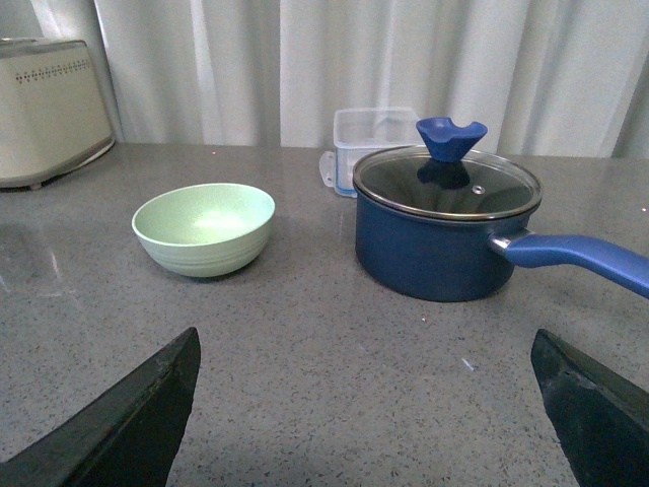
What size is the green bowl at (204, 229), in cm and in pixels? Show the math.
Actual size ≈ 12.3 cm
Edges: (133, 230), (270, 230)
Apparent size = 270 - 133 = 137 px
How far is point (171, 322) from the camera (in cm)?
33.9
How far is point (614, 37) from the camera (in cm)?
62.3
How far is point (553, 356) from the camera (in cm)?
9.2
